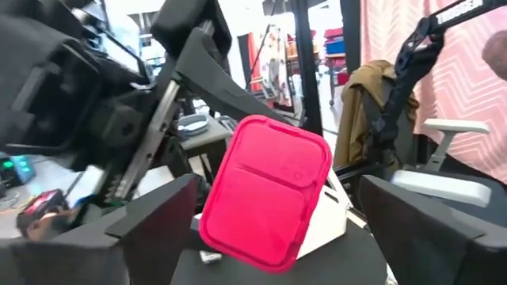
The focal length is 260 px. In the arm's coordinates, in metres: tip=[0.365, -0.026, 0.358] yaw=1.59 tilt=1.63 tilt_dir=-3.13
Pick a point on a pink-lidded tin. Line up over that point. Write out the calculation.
Pink-lidded tin: pixel (265, 192)
Where the gripper would land: (284, 213)
Error right in the picture ≈ -0.006 m
Error up in the picture ≈ 0.005 m
Picture right, in the arm's axes = (cos(yaw), sin(yaw)) = (cos(1.59), sin(1.59)) = (-0.019, 1.000)
Picture up, in the arm's axes = (-sin(yaw), cos(yaw)) = (-1.000, -0.019)
Move = error right * picture right + error up * picture up = -0.006 * (-0.019, 1.000) + 0.005 * (-1.000, -0.019) = (-0.005, -0.006) m
Target = tip + move = (0.365, -0.026) + (-0.005, -0.006) = (0.360, -0.032) m
Length of the move = sqrt((-0.005)^2 + (-0.006)^2) = 0.008 m
Lined up before moving (within 0.02 m)? 0.008 < 0.02, so yes
